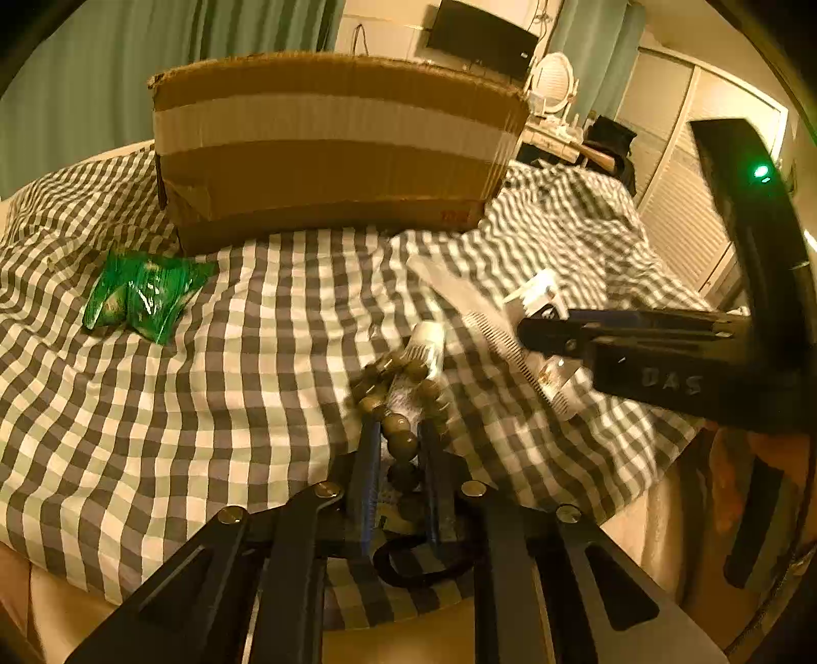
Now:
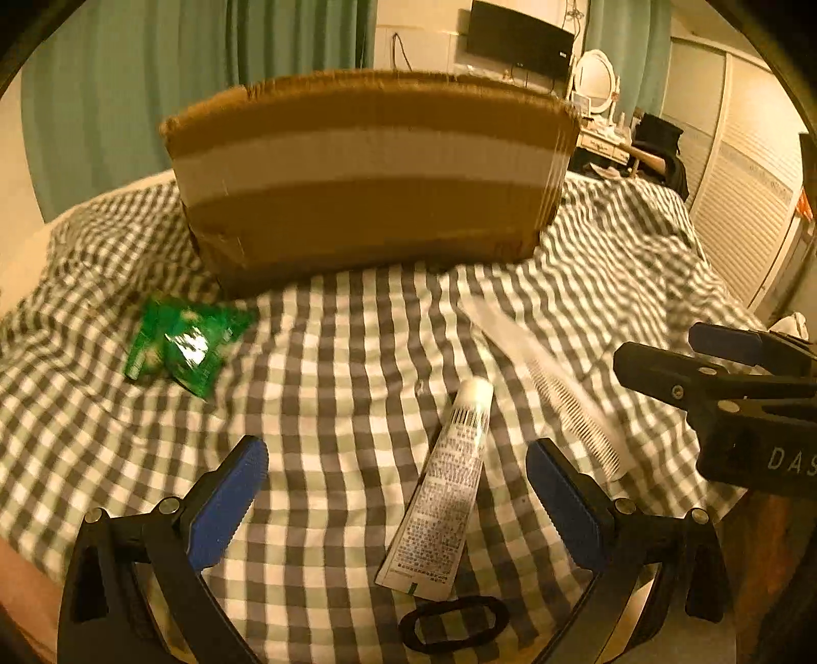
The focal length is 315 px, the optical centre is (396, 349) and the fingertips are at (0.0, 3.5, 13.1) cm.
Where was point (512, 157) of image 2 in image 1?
[464, 132]
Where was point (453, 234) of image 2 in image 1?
[404, 197]
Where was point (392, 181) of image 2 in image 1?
[354, 145]
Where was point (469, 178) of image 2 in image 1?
[422, 147]
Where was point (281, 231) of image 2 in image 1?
[247, 186]
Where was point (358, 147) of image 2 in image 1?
[327, 112]
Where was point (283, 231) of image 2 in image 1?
[249, 186]
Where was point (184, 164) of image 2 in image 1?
[166, 115]
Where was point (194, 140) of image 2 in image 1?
[179, 95]
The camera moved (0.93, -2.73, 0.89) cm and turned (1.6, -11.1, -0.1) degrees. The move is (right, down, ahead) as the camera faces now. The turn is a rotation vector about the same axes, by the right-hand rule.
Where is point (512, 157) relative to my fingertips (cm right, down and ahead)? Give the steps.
Match in image 1: (464, 132)
Lens distortion: too large to triangulate
Depth by eye ≈ 16.9 cm
Right of the camera ≈ 7.7 cm
Down from the camera ≈ -12.7 cm
Offset = (right, down, depth) − fingertips = (7.7, -12.7, 16.9) − (0.0, 3.5, 13.1) = (7.7, -16.2, 3.8) cm
If I closed now, would that point be between the fingertips? no
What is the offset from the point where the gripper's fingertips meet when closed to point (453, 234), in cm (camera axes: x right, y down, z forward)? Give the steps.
Match in image 1: (404, 197)
Lens distortion: too large to triangulate
Depth by eye ≈ 21.0 cm
Right of the camera ≈ 4.1 cm
Down from the camera ≈ -8.2 cm
Offset = (right, down, depth) − fingertips = (4.1, -8.2, 21.0) − (0.0, 3.5, 13.1) = (4.1, -11.7, 7.9) cm
If I closed now, would that point be between the fingertips? no
